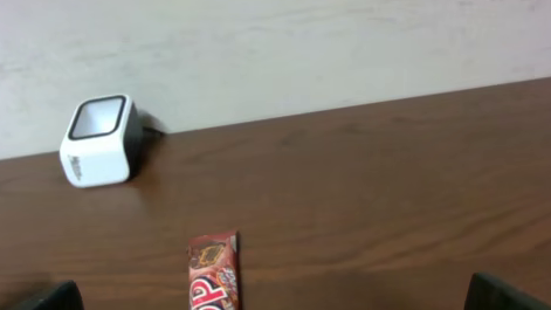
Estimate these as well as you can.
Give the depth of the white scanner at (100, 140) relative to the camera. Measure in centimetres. around 47.8 centimetres
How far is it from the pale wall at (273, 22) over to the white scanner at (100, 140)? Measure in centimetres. around 28.2 centimetres
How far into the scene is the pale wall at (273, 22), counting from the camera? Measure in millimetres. around 539 millimetres
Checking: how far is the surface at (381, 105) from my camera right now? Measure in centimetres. around 57.9 centimetres
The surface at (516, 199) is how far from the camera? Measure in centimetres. around 35.3 centimetres
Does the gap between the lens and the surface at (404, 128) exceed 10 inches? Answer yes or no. yes
